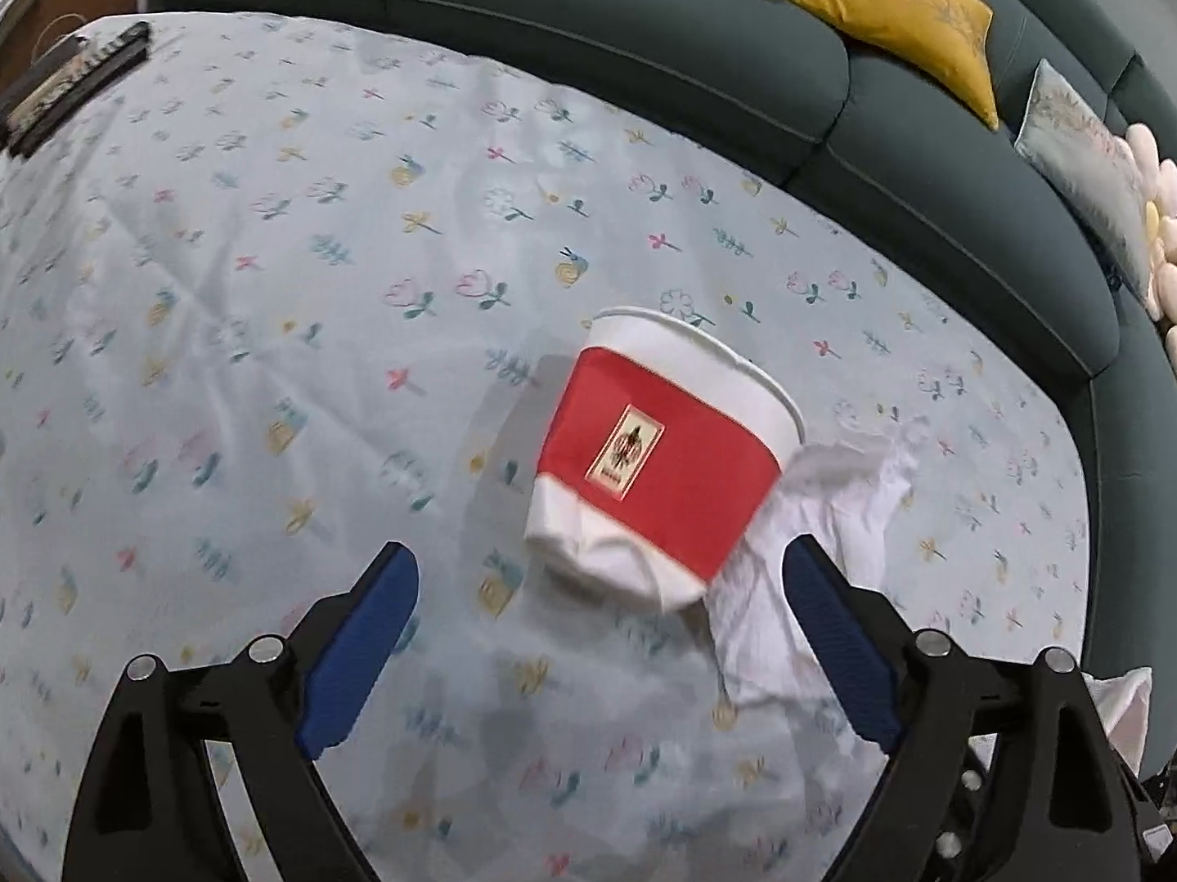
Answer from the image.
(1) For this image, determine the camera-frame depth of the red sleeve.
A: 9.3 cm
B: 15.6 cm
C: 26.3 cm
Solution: B
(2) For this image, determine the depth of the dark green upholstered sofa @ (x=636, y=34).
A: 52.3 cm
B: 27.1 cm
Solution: A
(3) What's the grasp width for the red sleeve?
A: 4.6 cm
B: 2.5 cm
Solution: A
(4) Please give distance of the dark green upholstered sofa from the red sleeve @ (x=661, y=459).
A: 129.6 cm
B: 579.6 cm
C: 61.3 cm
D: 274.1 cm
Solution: C
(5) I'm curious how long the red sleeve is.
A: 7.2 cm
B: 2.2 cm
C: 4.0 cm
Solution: A
